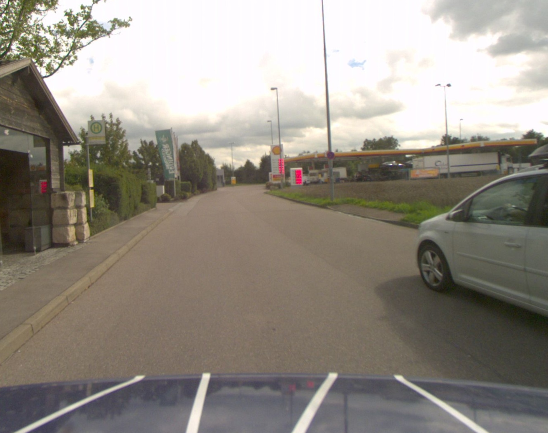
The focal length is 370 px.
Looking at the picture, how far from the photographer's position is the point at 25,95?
21.9 ft

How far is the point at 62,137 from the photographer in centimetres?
821

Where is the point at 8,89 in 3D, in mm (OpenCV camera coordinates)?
(-4895, -2329, 5993)

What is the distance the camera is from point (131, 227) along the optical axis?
12.8 meters

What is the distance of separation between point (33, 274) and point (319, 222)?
35.4 ft

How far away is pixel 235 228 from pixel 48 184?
6.83 meters

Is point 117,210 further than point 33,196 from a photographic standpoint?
Yes

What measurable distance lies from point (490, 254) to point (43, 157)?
349 inches

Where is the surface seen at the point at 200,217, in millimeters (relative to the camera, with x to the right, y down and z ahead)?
(-3528, 46, 17249)

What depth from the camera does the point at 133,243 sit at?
950cm

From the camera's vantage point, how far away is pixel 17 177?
813cm

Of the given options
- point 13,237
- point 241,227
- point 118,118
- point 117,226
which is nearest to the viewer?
point 13,237

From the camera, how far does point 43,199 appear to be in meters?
8.30

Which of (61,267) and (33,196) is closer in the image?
(61,267)

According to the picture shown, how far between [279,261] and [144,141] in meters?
38.2

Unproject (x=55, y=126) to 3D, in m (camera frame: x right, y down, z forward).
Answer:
(-5.08, -2.06, 7.82)

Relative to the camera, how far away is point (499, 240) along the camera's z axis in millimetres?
4462

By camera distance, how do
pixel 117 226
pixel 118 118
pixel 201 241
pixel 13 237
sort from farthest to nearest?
pixel 118 118
pixel 117 226
pixel 201 241
pixel 13 237

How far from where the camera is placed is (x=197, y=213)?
1946 centimetres

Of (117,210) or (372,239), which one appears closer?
(372,239)

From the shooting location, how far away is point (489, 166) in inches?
2673

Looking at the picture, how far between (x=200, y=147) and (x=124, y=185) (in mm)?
37594

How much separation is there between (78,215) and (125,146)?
84.6 feet
